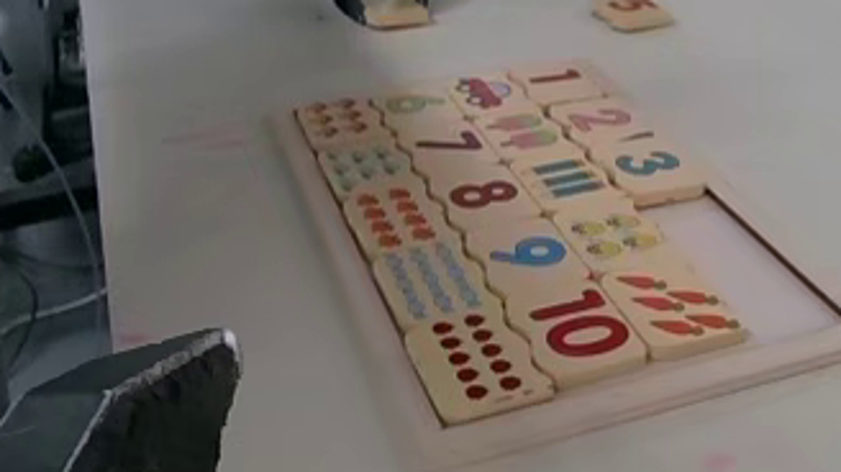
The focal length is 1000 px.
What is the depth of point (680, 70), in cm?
40.2
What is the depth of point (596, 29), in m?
0.441
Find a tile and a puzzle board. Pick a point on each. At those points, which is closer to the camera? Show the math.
Tile: pixel (475, 368), depth ≈ 24.7 cm
Puzzle board: pixel (555, 275), depth ≈ 28.0 cm
Comparison: 24.7 < 28.0
Answer: tile
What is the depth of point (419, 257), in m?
0.289
